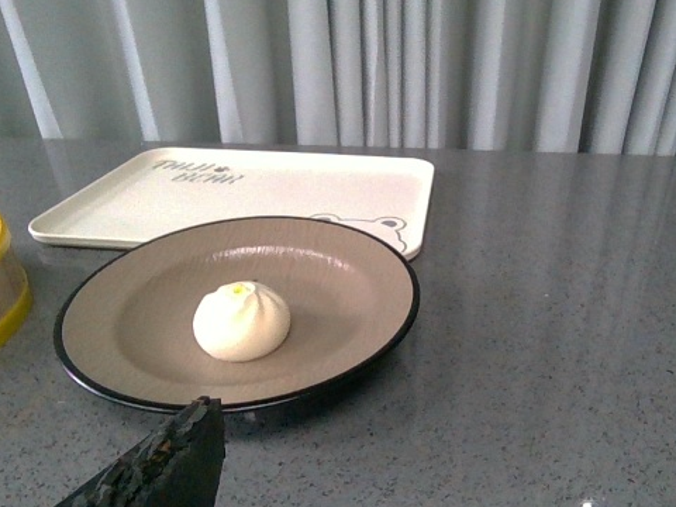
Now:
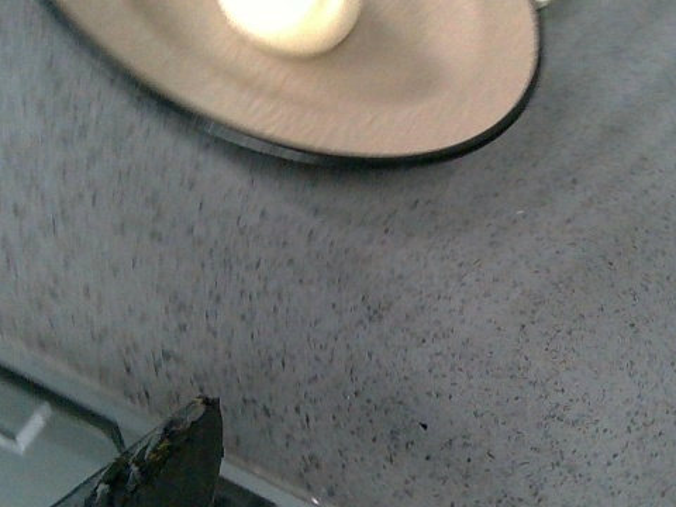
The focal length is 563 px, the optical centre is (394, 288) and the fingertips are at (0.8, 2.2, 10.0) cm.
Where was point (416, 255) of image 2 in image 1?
[400, 439]
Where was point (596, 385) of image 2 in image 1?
[584, 461]
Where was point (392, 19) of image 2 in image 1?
[315, 308]
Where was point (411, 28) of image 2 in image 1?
[330, 307]
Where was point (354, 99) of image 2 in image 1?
[307, 360]
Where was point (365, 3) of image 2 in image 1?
[295, 309]
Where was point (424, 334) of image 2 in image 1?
[430, 487]
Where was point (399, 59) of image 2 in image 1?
[328, 327]
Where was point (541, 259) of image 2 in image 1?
[495, 400]
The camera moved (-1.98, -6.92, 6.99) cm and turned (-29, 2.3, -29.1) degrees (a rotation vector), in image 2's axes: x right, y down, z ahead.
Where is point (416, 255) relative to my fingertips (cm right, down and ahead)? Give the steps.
Match in image 1: (400, 439)
Lens distortion: small
Corrected for the turn = (400, 439) rotated by (29, -2.3, 29.1) degrees = (376, 138)
Shift in y = 138 - 255 = -117 px
Pixels from centre = 138 - 288 = -150 px
Depth = (focal length * move down - pixels from centre * move ahead) / shift = (563 * (-6.92) - (-150) * 6.99) / (-117) = (-3895.96 - (-1048.5)) / (-117) = -2847.46 / (-117) = 24.3 cm
Right of the camera = (x - centre x) * depth / focal length = (416 - 394) * 24.3 / 563 = 0.9 cm
Down from the camera = (y - centre y) * depth / focal length = (255 - 288) * 24.3 / 563 = -1.4 cm
Offset = (right, down, depth) - fingertips = (0.9, -1.4, 24.3) - (0.8, 2.2, 10.0) = (0.1, -3.6, 14.3) cm
Would the fingertips close on that exact spot? no
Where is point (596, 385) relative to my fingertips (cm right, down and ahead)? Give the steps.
Match in image 1: (584, 461)
Lens distortion: small
Corrected for the turn = (584, 461) rotated by (29, -2.3, 29.1) degrees = (518, 242)
Shift in y = 242 - 385 = -143 px
Pixels from centre = 242 - 288 = -46 px
Depth = (focal length * move down - pixels from centre * move ahead) / shift = (563 * (-6.92) - (-46) * 6.99) / (-143) = (-3895.96 - (-321.54)) / (-143) = -3574.42 / (-143) = 25.0 cm
Right of the camera = (x - centre x) * depth / focal length = (596 - 394) * 25.0 / 563 = 9.0 cm
Down from the camera = (y - centre y) * depth / focal length = (385 - 288) * 25.0 / 563 = 4.3 cm
Offset = (right, down, depth) - fingertips = (9.0, 4.3, 25.0) - (0.8, 2.2, 10.0) = (8.2, 2.1, 15.0) cm
Would the fingertips close on that exact spot? no
